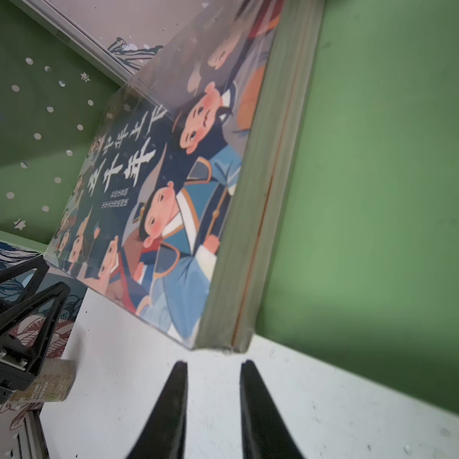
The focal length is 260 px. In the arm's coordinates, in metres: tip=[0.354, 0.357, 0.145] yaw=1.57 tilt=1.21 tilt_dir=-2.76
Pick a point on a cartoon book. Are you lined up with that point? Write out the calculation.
Cartoon book: at (165, 199)
Going straight down, the gripper lands at: (346, 386)
Error right in the image ≈ -0.001 m
Error up in the image ≈ 0.062 m
Image right, in the arm's axes = (cos(yaw), sin(yaw)) = (cos(1.57), sin(1.57)) = (0.001, 1.000)
Image up, in the arm's axes = (-sin(yaw), cos(yaw)) = (-1.000, 0.001)
Move = error right * image right + error up * image up = -0.001 * (0.001, 1.000) + 0.062 * (-1.000, 0.001) = (-0.062, -0.001) m
Target = tip + move = (0.354, 0.357) + (-0.062, -0.001) = (0.292, 0.356) m
Distance to move = sqrt((-0.062)^2 + (-0.001)^2) = 0.062 m
Lined up (within 0.02 m)? 0.062 >= 0.02, so no
